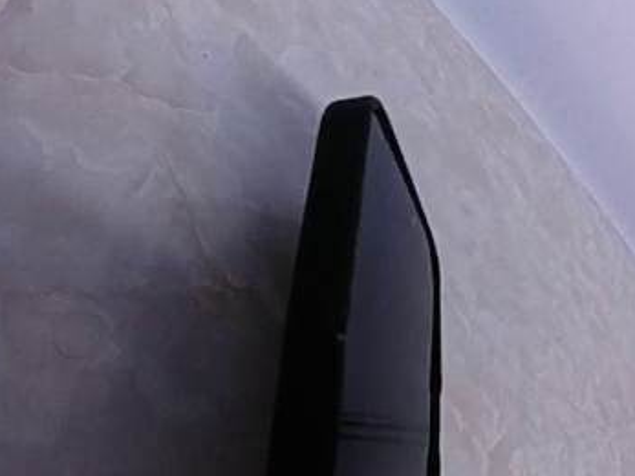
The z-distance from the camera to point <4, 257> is 10.8cm.
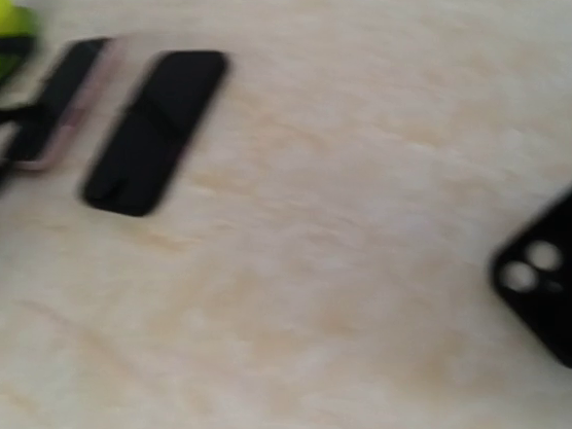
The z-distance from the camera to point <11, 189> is 43.6cm.
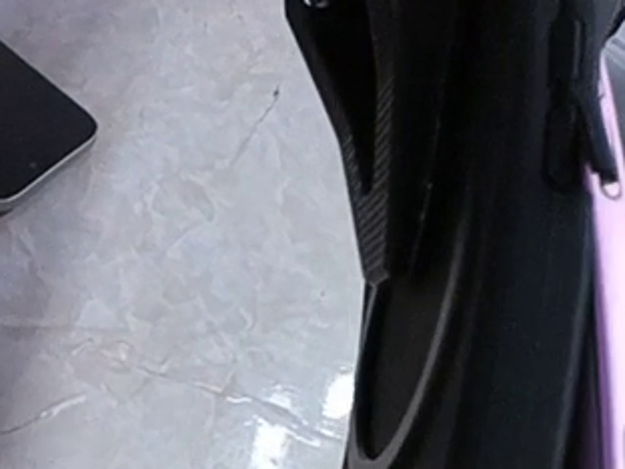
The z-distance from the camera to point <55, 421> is 24.6cm.
